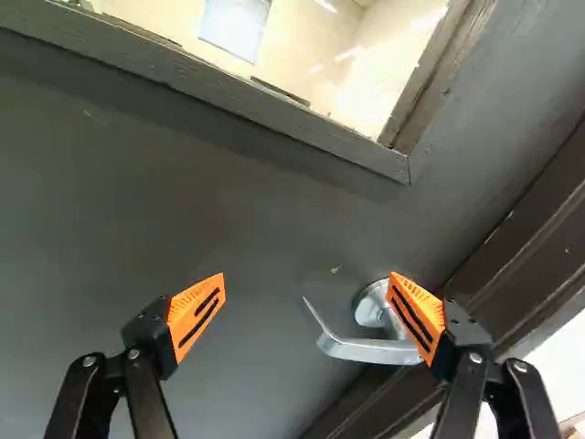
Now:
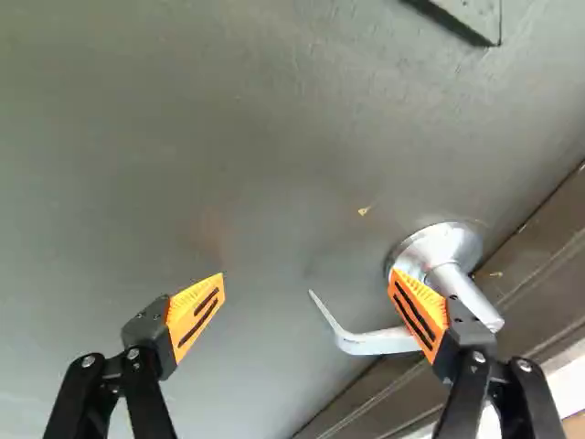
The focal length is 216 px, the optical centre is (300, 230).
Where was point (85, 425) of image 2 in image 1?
on the gripper
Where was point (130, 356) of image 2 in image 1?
on the gripper
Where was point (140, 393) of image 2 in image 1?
on the gripper
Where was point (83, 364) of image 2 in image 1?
on the gripper
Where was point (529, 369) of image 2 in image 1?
on the gripper
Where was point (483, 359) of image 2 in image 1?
on the gripper
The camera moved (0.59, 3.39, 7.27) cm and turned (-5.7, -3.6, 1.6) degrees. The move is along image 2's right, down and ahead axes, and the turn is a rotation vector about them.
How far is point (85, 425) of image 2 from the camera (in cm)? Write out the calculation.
Match in image 1: it moves with the camera, so can't triangulate
Depth by eye ≈ 7.7 cm
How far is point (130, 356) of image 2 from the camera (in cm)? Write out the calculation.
Match in image 1: it moves with the camera, so can't triangulate
Depth by eye ≈ 9.9 cm
